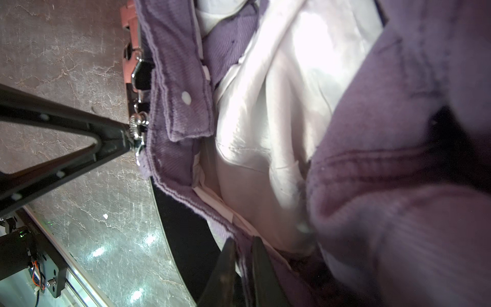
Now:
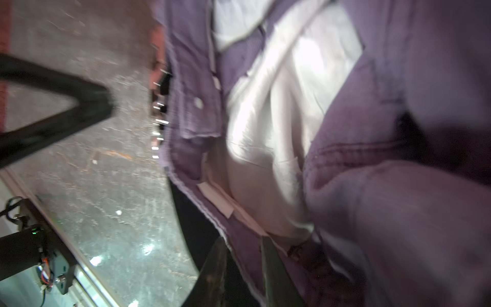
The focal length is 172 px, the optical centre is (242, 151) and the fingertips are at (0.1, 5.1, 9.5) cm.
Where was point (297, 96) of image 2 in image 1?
[298, 88]
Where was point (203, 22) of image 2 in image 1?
out of view
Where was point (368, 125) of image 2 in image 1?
[391, 127]
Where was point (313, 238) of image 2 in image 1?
[315, 254]
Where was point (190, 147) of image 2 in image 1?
[179, 151]
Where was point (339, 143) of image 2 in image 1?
[353, 149]
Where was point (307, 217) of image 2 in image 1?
[308, 233]
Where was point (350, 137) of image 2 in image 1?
[367, 142]
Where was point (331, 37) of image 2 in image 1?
[342, 11]
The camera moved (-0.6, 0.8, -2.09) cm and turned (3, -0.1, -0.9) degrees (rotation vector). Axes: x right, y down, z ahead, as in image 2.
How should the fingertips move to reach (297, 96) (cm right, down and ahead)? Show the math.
Match in image 1: (298, 88)
Lens distortion: small
With the camera's turn undone = (298, 88) rotated by (-3, 0.1, 0.9) degrees = (298, 99)
Shift in y = 99 − 96 = 3 px, too small to triangulate
Depth ≈ 12.5 cm
Right of the camera ≈ 4.0 cm
Down from the camera ≈ -3.7 cm
From the fingertips = (right, down, depth) − fingertips = (4.0, -3.7, 12.5) − (0.1, 5.1, 9.5) = (3.9, -8.8, 3.0) cm
Would closing now pinch that exact spot? no
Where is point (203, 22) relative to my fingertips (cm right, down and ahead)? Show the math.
Match in image 1: out of view, so can't triangulate
Depth ≈ 12.3 cm
Right of the camera ≈ -2.8 cm
Down from the camera ≈ -8.6 cm
From the fingertips = (right, down, depth) − fingertips = (-2.8, -8.6, 12.3) − (0.1, 5.1, 9.5) = (-2.9, -13.7, 2.8) cm
Would closing now pinch that exact spot? no
